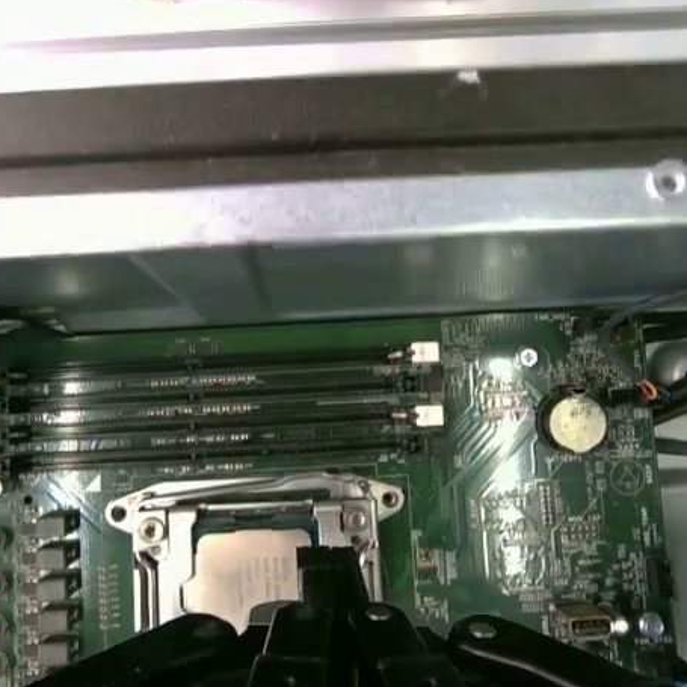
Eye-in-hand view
> What width must the gripper clear to close on the round coin battery at (571,418)? [centimeters]
2.4cm.
> Please report the distance between the lens and the cpu at (243,580). [centimeters]
19.8cm.
> So how far away from us is the round coin battery at (571,418) in this picture? [centimeters]
20.6cm.
